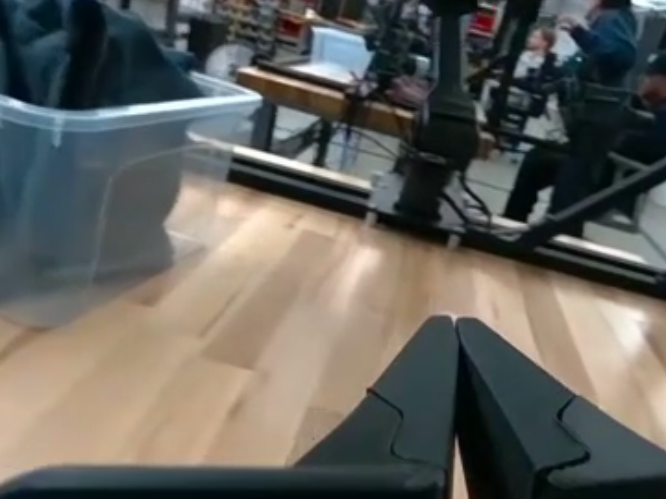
**Estimate the distance that separates the spot at pixel (369,405) and the spot at pixel (350,121). Use centimetres.**
182.7

**How far from the spot at pixel (45,30) is the spot at pixel (348,52) in centimetres?**
204.1

**Compute the depth of the spot at pixel (369,405) in camera coordinates. Use centimetres.**
7.1

**the depth at the spot at pixel (361,340) in centimetres?**
48.5

**Report the depth value at the spot at pixel (413,47). Use centimetres.**
185.7

**Give the depth of the spot at pixel (350,121) relative to the camera. Use centimetres.**
185.1

**distance camera the spot at pixel (348,52)
Use centimetres.**
233.3

**Checking: how far is the spot at pixel (45,30) from my camera right now in centimetres?**
40.5

